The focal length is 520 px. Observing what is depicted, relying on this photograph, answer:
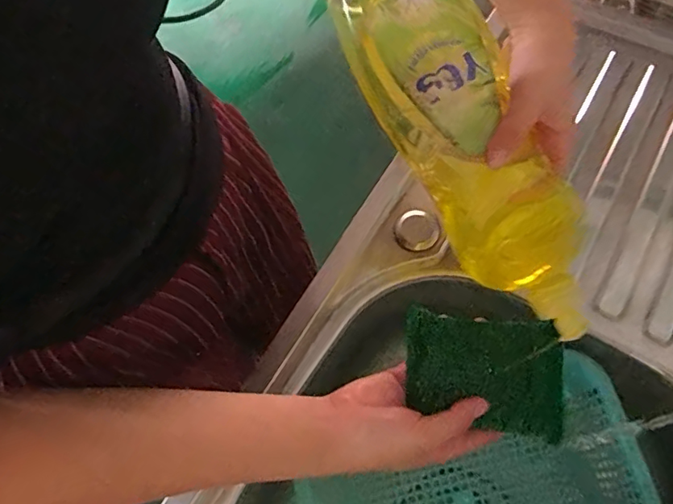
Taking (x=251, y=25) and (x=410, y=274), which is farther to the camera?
(x=251, y=25)

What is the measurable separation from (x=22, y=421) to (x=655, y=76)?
1.946ft

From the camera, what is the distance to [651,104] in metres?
0.503

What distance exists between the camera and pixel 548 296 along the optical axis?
308mm

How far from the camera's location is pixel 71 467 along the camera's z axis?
277mm

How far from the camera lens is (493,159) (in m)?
0.315

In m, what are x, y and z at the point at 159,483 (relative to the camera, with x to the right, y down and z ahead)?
(-0.097, 0.128, 0.295)

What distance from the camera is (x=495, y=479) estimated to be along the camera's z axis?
46.3 centimetres

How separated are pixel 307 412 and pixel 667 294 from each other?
300 millimetres

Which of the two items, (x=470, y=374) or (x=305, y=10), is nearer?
(x=470, y=374)

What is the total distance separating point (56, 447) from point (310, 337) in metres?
0.189

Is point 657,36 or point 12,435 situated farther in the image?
point 657,36

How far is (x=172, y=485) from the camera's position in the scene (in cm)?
29.9

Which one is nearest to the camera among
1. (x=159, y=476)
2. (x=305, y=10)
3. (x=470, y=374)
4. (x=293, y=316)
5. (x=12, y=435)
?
(x=12, y=435)

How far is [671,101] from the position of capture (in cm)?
49.6

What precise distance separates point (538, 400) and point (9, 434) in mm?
295

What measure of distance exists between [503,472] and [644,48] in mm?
440

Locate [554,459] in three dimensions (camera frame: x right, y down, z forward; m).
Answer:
(0.198, 0.189, 0.461)

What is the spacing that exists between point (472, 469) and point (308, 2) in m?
1.714

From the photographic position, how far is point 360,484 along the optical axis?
46.5cm

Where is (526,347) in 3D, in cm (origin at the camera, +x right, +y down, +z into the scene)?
(12.2, 6.1, 32.7)

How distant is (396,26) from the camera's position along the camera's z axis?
0.325 m

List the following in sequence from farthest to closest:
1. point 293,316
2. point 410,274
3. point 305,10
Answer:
1. point 305,10
2. point 293,316
3. point 410,274
